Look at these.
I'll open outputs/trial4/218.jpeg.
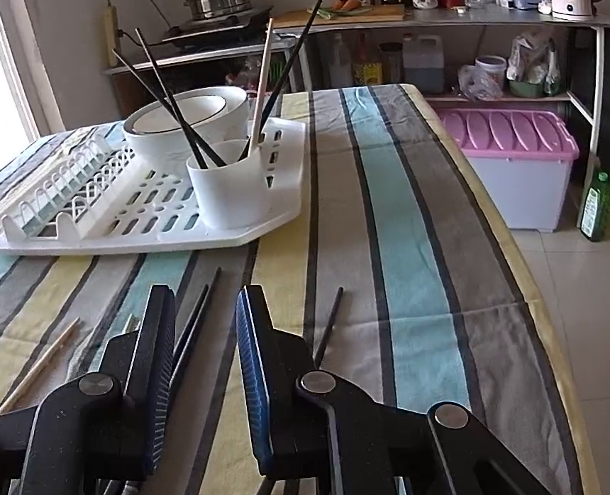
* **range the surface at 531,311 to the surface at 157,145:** 38.9cm
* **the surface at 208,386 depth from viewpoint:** 26.5cm
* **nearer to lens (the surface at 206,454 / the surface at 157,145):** the surface at 206,454
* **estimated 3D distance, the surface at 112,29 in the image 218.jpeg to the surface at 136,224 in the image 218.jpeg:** 129.0cm
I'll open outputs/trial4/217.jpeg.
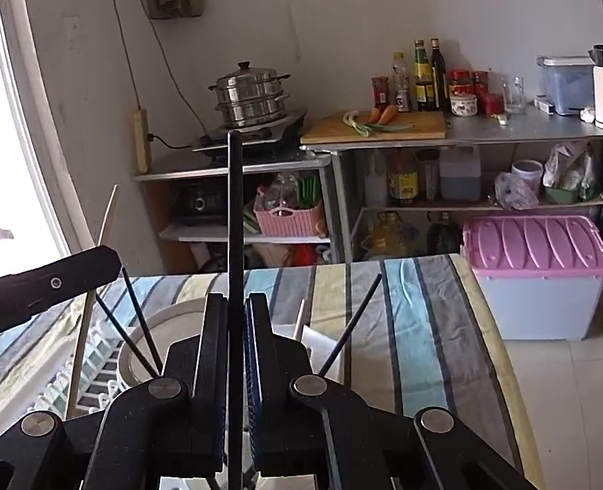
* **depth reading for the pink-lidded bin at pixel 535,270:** 111.6cm
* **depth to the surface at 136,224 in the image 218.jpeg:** 42.3cm
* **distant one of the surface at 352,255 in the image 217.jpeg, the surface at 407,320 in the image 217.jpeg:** the surface at 352,255 in the image 217.jpeg
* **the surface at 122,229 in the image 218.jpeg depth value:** 41.8cm
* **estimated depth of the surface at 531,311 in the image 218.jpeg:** 28.0cm
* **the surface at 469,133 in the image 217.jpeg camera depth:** 109.1cm
